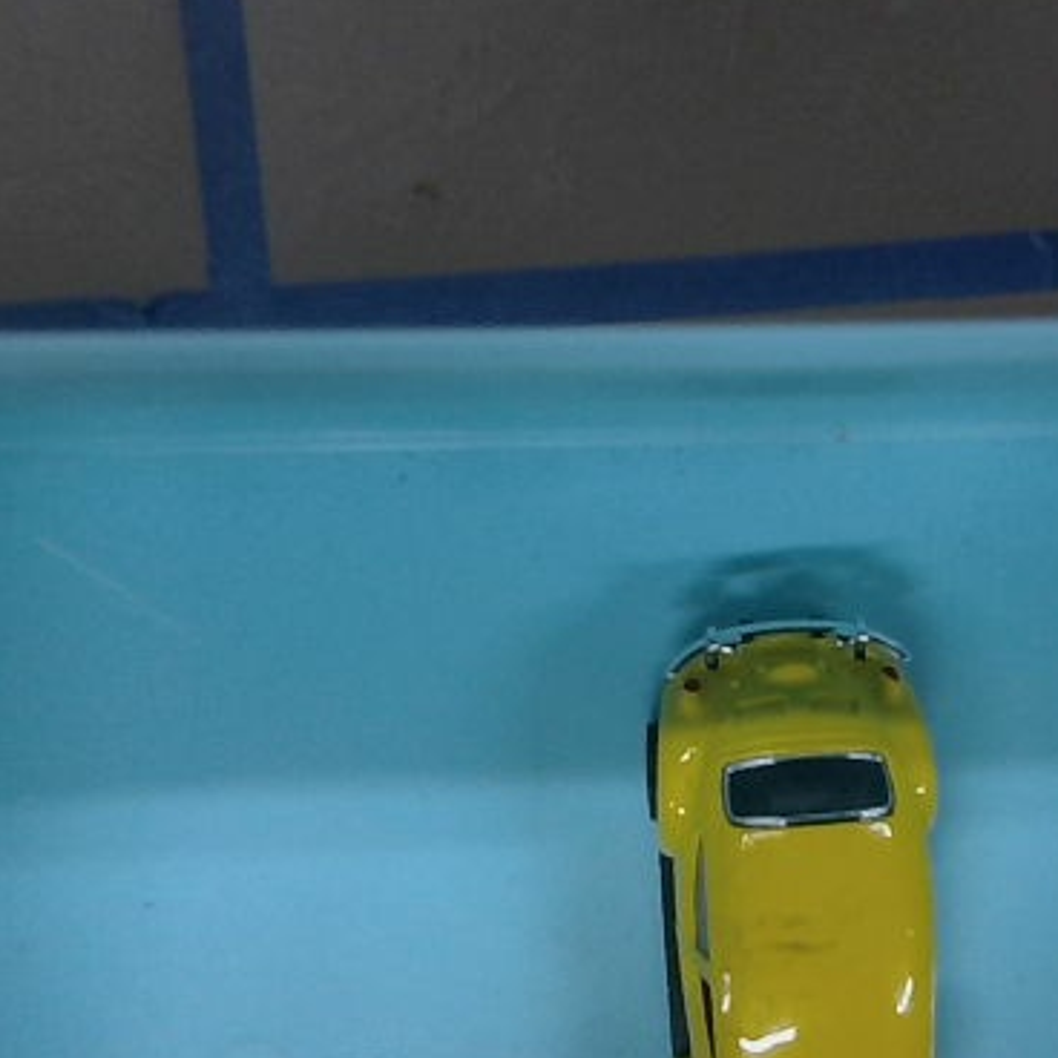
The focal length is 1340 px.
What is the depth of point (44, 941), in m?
0.234
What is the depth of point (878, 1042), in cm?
20.3
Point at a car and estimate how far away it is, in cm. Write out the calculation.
Location: (789, 748)
Edge pixels: (665, 937), (932, 927)
Apparent size = √((932 - 665)² + (937 - 927)²) = 267 px
True size ≈ 4.1 cm
Distance = focal length × true size / apparent size = 1340 × 4.1 / 267 = 20.6 cm
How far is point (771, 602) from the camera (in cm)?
22.7
